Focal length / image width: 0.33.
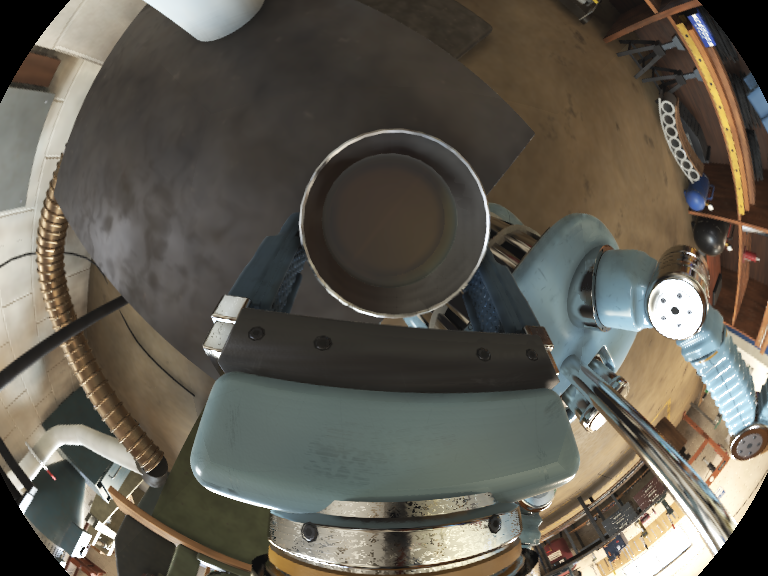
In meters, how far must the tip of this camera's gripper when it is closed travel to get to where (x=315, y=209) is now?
0.047

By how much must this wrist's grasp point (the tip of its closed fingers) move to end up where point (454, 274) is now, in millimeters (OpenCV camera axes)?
(36, 20, -16)

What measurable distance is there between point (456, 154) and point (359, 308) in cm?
8.6

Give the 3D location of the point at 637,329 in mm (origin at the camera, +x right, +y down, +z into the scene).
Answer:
(406, 67, 264)

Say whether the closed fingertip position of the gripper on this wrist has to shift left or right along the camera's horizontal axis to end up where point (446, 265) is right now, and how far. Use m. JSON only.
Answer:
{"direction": "right", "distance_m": 0.035}

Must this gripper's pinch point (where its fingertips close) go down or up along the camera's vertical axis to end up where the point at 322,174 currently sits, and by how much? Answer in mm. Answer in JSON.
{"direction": "up", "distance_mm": 26}

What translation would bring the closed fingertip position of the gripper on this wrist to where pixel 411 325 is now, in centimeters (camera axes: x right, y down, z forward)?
(7.4, 13.1, 55.5)

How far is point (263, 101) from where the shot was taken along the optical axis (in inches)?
5.64

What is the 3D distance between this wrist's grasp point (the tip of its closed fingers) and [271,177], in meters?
0.101

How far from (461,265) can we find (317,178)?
0.280 feet

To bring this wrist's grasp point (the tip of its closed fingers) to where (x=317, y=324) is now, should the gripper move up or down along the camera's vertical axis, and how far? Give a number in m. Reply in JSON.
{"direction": "down", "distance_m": 0.037}

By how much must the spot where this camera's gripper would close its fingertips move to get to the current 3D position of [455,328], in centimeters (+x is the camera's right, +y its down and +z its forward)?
(14.9, 11.2, 37.2)

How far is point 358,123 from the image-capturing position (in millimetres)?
156

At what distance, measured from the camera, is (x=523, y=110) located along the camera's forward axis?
2.161 ft

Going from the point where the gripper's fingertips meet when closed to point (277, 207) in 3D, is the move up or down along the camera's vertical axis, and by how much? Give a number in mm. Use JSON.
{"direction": "up", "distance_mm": 32}

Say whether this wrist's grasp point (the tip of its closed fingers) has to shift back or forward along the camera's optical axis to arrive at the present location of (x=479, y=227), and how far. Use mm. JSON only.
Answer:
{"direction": "back", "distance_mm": 29}

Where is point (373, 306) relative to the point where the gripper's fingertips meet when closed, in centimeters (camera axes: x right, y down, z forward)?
(-0.7, 3.6, -2.1)

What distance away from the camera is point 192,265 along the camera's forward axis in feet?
0.581

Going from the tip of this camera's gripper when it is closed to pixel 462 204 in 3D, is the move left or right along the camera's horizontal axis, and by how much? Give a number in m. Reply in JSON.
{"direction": "right", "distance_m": 0.042}

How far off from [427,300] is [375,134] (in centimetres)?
8.5
